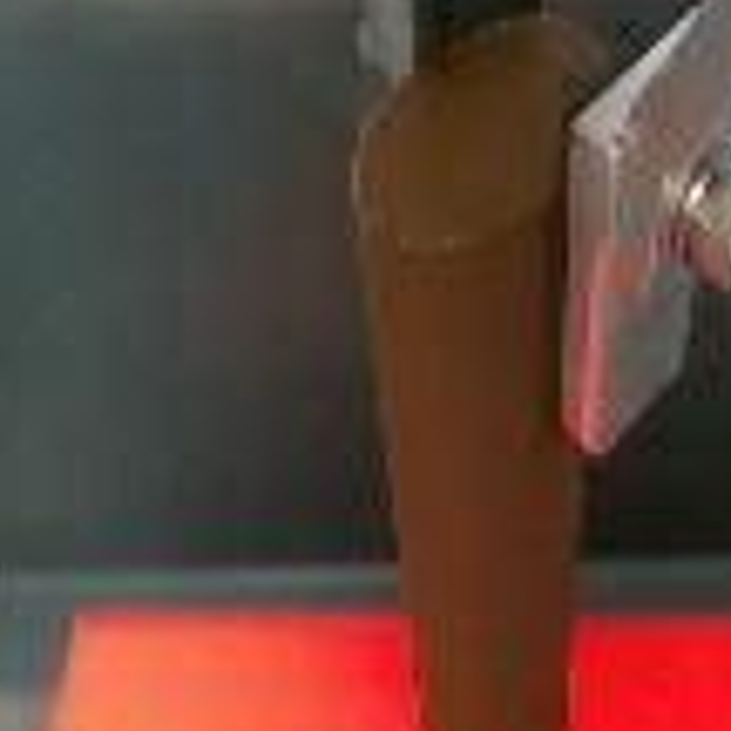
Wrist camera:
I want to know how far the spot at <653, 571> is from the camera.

34.7cm

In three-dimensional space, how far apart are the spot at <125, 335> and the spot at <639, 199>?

22.9cm

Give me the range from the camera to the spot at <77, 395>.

33.4cm

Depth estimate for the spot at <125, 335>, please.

32.4cm

